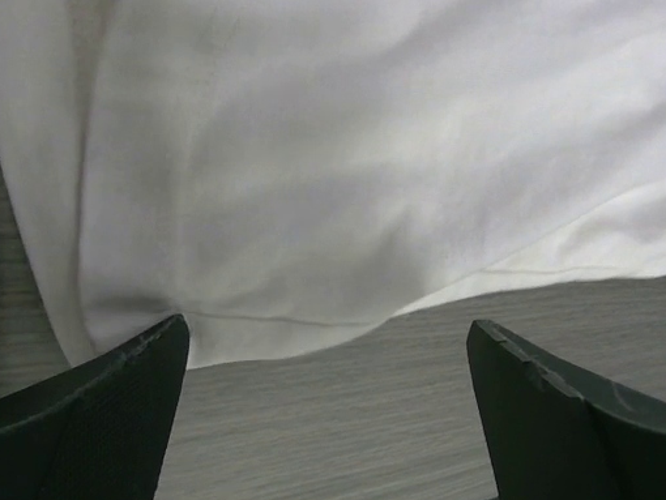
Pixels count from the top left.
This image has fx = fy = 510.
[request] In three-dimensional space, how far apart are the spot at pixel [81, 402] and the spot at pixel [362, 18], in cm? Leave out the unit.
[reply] 11.8
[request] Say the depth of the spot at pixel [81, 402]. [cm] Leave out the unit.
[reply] 8.8
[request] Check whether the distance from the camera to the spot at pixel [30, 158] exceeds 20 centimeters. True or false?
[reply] false
